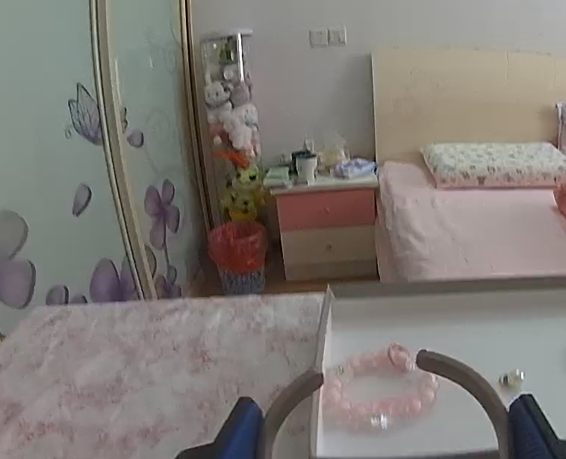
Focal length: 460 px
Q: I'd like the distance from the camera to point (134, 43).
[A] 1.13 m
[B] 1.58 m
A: [B]
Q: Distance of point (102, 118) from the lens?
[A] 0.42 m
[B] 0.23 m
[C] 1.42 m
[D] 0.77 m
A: [C]
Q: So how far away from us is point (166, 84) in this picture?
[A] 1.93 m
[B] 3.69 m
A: [A]
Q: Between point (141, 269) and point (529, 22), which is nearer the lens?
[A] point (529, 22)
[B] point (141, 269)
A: [B]
